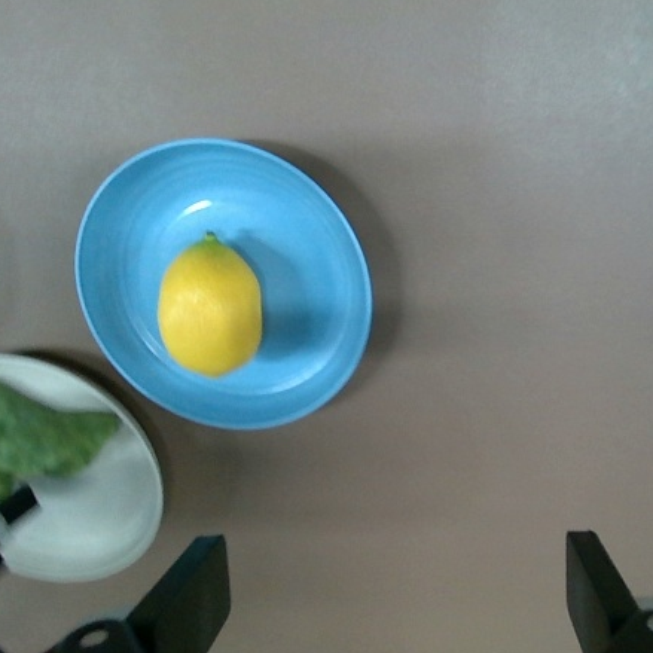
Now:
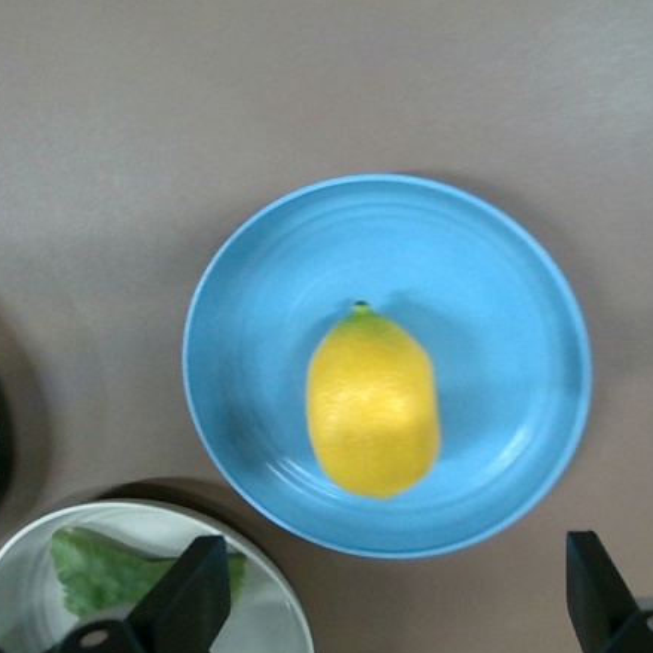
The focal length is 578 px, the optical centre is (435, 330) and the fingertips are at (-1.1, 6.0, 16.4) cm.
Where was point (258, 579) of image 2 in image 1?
[126, 436]
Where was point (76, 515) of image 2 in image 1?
out of view
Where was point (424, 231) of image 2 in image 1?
[266, 187]
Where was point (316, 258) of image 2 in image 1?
[187, 194]
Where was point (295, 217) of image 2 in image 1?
[170, 162]
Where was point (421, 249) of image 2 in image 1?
[264, 200]
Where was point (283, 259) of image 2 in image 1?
[162, 192]
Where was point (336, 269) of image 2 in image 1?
[202, 206]
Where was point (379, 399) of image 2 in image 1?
[205, 303]
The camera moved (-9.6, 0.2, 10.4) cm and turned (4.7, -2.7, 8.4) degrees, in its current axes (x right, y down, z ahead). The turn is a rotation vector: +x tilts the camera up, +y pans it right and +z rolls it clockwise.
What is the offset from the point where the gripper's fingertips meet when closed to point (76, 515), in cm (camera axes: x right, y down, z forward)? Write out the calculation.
Match in image 1: out of view, so can't triangulate
Estimated depth: about 31.9 cm
Right of the camera: about -20.1 cm
Down from the camera: about 10.3 cm
From the fingertips = (right, down, depth) - fingertips = (-20.1, 10.3, 31.9) - (-1.1, 6.0, 16.4) = (-19.0, 4.3, 15.5) cm
Between the fingers? no
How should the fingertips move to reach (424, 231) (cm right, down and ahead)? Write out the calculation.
Match in image 1: (266, 187)
Lens distortion: small
Without the rotation = (266, 187) rotated by (-4.7, 2.7, -8.4) degrees = (282, 261)
Disparity in x = 282 - 424 = -142 px
Pixels from centre = 282 - 435 = -153 px
Depth = (focal length * move right - pixels from centre * move ahead) / disparity = (578 * (-9.6) - (-153) * 10.4) / (-142) = (-5548.8 - (-1591.2)) / (-142) = -3957.6 / (-142) = 27.9 cm
Right of the camera = (x - centre x) * depth / focal length = (424 - 435) * 27.9 / 578 = -0.5 cm
Down from the camera = (y - centre y) * depth / focal length = (231 - 330) * 27.9 / 578 = -4.8 cm
From the fingertips = (right, down, depth) - fingertips = (-0.5, -4.8, 27.9) - (-1.1, 6.0, 16.4) = (0.6, -10.8, 11.5) cm
Between the fingers? no
